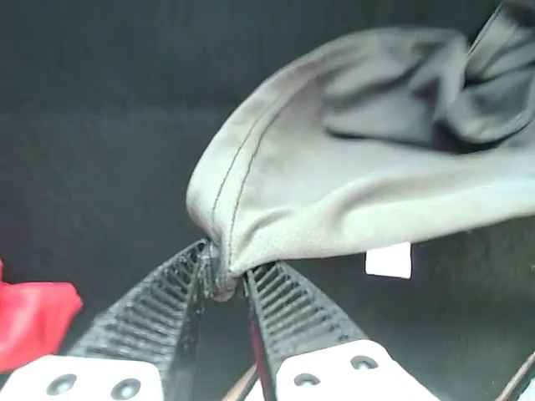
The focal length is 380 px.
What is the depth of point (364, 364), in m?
0.079
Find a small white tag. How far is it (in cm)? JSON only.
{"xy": [389, 260], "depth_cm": 27.3}
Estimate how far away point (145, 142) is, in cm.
31.3
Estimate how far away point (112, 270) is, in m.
0.313
